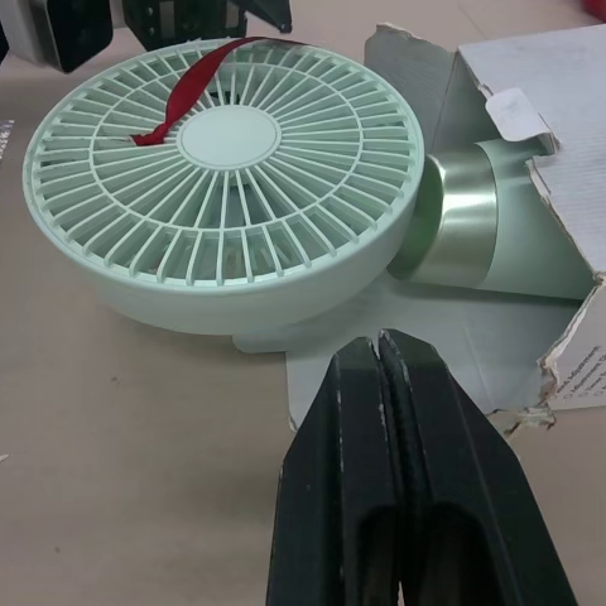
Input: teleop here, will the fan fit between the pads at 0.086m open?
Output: No
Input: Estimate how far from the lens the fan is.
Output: 0.163m
